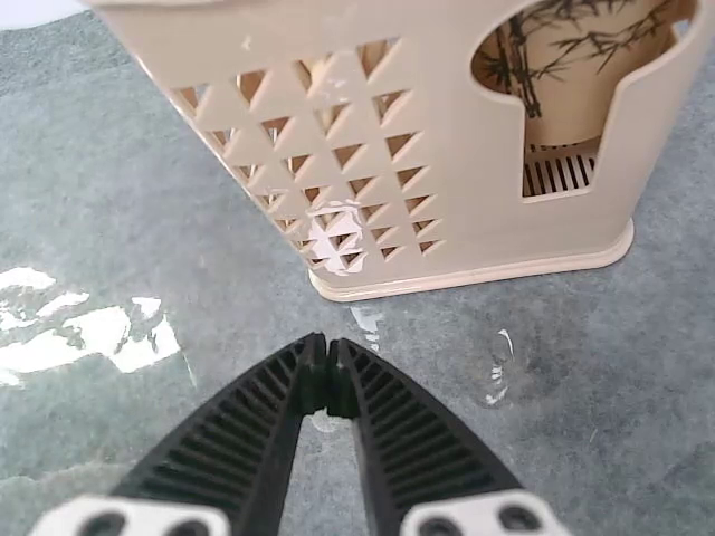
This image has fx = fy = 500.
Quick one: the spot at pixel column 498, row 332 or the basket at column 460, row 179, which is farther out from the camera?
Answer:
The spot at pixel column 498, row 332.
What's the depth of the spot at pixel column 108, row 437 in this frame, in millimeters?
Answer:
234 mm.
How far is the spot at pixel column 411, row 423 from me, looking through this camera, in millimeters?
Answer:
99 mm.
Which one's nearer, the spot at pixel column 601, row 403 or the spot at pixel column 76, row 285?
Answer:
The spot at pixel column 601, row 403.
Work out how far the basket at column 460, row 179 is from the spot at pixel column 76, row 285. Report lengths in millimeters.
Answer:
230 mm.
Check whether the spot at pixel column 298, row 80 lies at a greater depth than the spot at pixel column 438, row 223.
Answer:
No.
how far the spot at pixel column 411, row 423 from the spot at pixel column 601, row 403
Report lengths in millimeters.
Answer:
120 mm.
